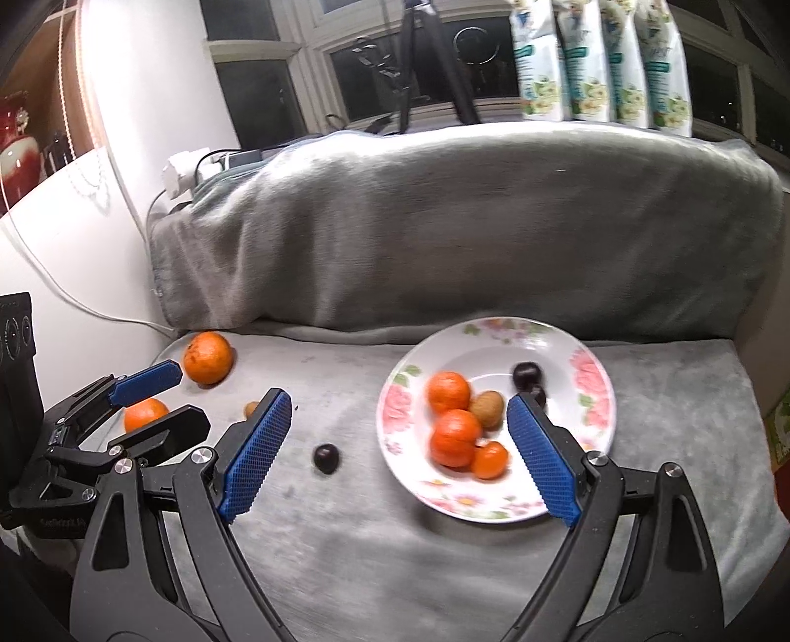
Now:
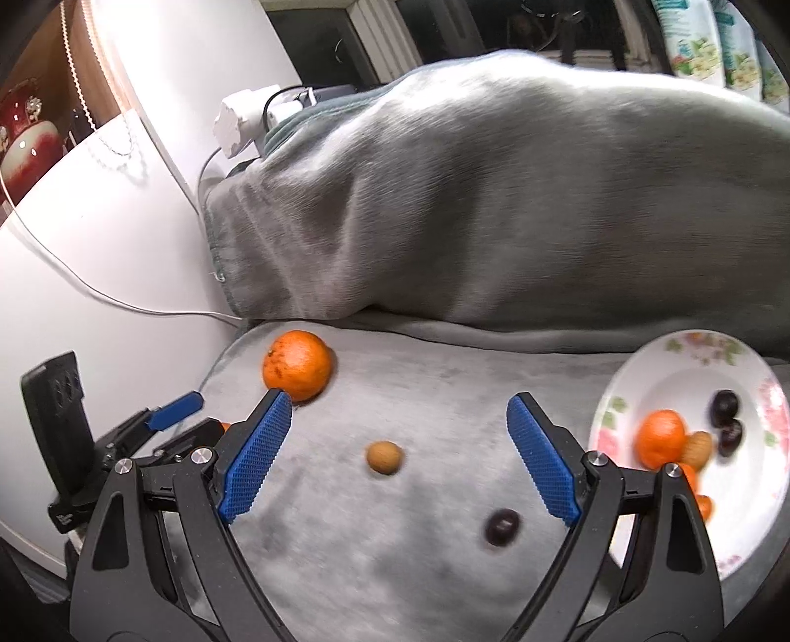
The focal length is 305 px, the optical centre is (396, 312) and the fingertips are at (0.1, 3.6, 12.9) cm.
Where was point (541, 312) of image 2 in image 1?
[369, 313]
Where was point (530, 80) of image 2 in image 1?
[334, 156]
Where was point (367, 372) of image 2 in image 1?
[254, 362]
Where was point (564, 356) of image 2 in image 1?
[392, 346]
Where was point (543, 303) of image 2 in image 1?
[366, 305]
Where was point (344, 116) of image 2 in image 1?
[241, 180]
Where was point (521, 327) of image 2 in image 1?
[361, 327]
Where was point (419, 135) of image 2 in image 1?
[276, 195]
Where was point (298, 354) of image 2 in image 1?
[208, 346]
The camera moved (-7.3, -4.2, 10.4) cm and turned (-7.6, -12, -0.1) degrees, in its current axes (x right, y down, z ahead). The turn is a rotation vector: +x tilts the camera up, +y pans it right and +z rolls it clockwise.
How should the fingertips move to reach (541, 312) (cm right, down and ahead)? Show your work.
In image 1: (369, 313)
Lens distortion: too large to triangulate
Depth by eye ~ 21.2 cm
Right of the camera ~ 11.0 cm
Down from the camera ~ 0.1 cm
Offset = (right, down, depth) - fingertips = (11.0, 0.1, 21.2) - (0.1, 3.6, 12.9) = (10.9, -3.5, 8.3) cm
Between the fingers? no
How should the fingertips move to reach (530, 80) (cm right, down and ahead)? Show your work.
In image 1: (334, 156)
Lens distortion: too large to triangulate
Depth by eye ~ 11.1 cm
Right of the camera ~ 6.8 cm
Down from the camera ~ -11.8 cm
Offset = (right, down, depth) - fingertips = (6.8, -11.8, 11.1) - (0.1, 3.6, 12.9) = (6.7, -15.4, -1.8) cm
Between the fingers? no
